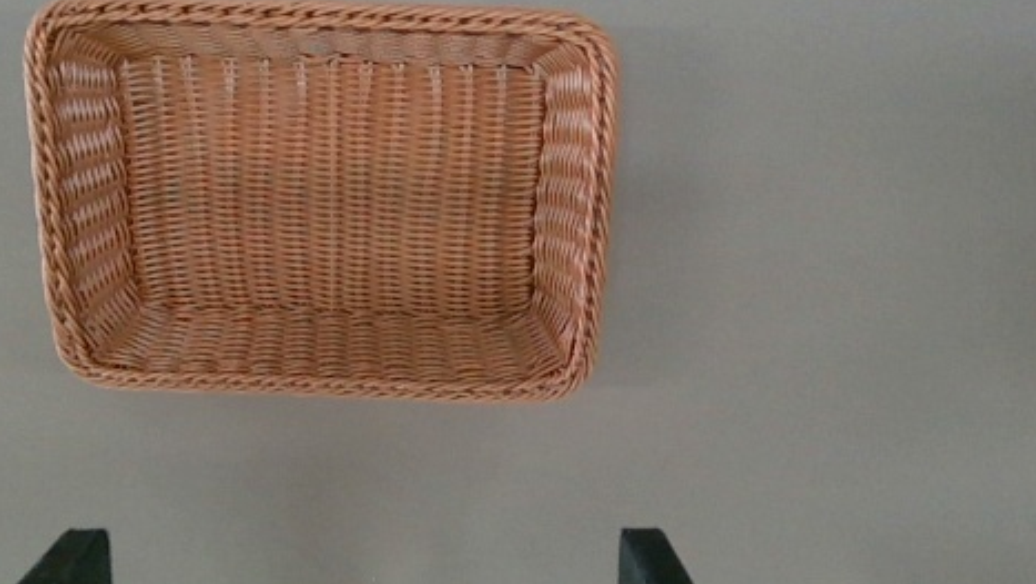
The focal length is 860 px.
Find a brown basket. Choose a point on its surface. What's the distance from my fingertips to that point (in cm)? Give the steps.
Where the fingertips would meet: pixel (367, 548), depth ≈ 16.4 cm
Brown basket: pixel (298, 196), depth ≈ 56.1 cm
Ahead = object depth − fingertip depth = 56.1 − 16.4 = 39.7 cm
Right of the fingertips ≈ -7.0 cm
Down from the fingertips ≈ -7.9 cm
Distance = √(ahead² + right² + down²) = √(39.7² + (-7.0)² + (-7.9)²) = 41.1 cm
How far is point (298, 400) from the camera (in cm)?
60.5
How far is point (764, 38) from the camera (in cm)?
53.8
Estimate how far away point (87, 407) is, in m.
0.607
